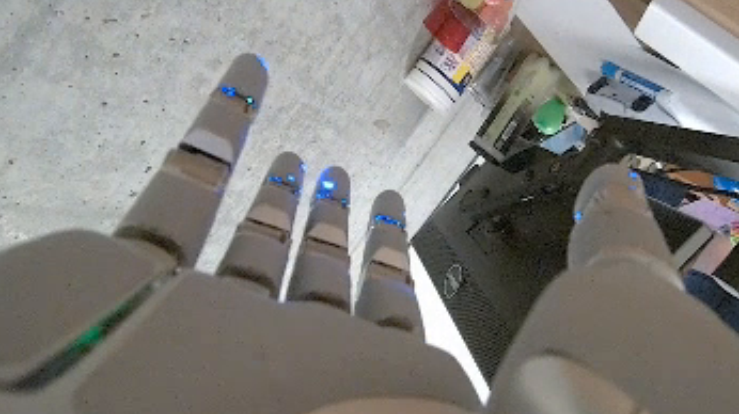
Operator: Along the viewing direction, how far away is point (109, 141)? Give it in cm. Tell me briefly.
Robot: Point (109, 141) lies at roughly 48.7 centimeters from the camera.
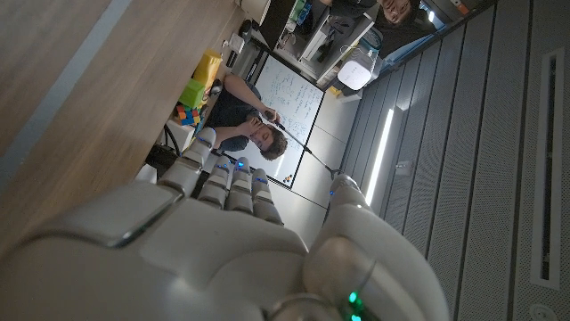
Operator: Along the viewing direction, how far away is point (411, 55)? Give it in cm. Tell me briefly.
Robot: Point (411, 55) lies at roughly 211.3 centimeters from the camera.
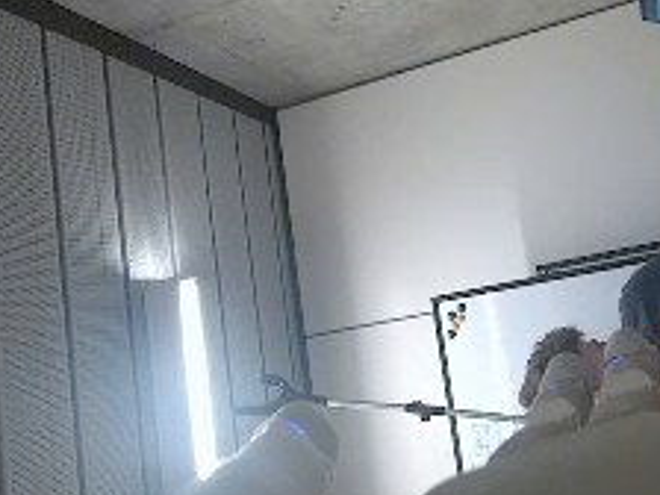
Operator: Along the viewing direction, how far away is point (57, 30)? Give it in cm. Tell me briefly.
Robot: Point (57, 30) lies at roughly 190.7 centimeters from the camera.
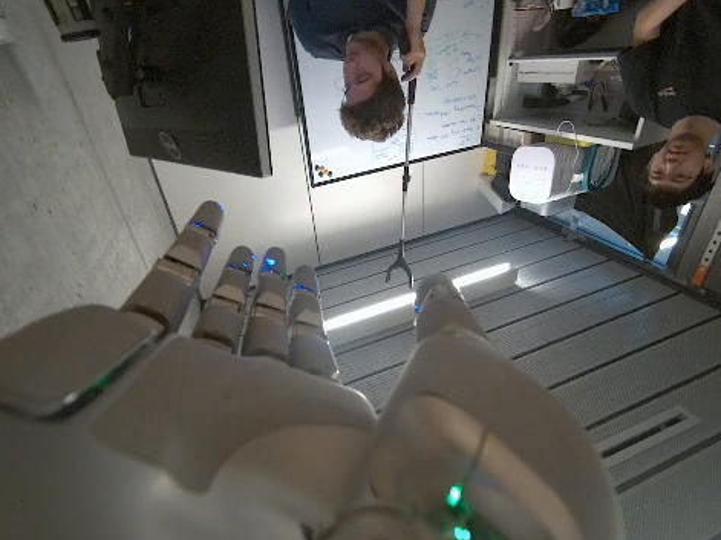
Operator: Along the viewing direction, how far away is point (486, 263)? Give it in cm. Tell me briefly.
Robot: Point (486, 263) lies at roughly 232.8 centimeters from the camera.
